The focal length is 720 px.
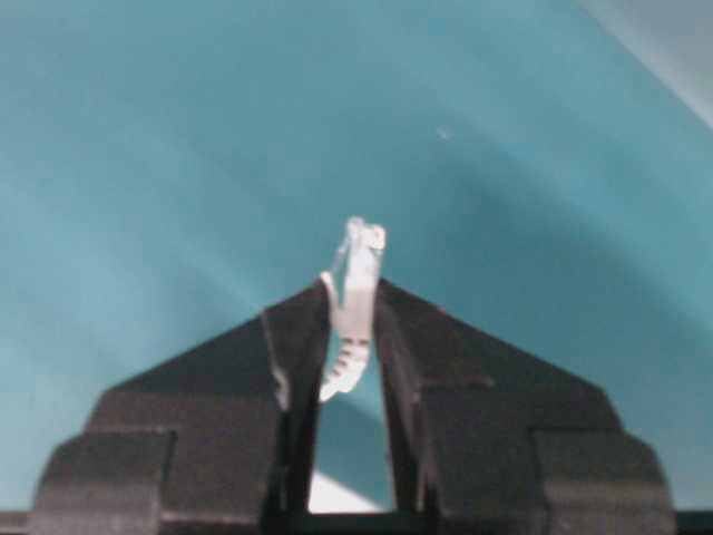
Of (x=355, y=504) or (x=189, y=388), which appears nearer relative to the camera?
(x=189, y=388)

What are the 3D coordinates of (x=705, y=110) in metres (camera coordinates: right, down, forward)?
(0.125, -0.059, 0.256)

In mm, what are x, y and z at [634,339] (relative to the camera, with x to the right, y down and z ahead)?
(103, 22, 264)

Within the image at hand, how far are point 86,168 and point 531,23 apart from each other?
0.535 ft

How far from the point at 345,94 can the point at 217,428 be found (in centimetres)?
20.0

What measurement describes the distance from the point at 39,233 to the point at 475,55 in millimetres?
164

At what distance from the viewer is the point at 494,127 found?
26.6 cm

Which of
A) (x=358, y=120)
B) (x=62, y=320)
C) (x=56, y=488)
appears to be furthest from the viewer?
(x=358, y=120)

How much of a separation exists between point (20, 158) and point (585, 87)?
19.5cm

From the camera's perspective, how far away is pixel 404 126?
0.262 m

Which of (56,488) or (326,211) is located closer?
(56,488)

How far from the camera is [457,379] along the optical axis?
0.296 feet

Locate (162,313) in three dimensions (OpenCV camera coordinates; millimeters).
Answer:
(-61, 11, 233)

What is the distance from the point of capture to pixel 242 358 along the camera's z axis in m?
0.096

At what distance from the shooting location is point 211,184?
0.802 ft

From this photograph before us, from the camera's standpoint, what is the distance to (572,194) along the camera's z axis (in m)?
0.263

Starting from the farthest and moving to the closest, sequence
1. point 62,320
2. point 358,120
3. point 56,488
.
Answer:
1. point 358,120
2. point 62,320
3. point 56,488

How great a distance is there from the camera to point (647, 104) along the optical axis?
258mm

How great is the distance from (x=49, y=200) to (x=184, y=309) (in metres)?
0.056

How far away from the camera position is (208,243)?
0.240 metres

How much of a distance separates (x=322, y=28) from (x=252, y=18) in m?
0.025

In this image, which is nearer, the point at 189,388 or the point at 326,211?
the point at 189,388

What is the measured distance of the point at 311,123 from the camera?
255mm
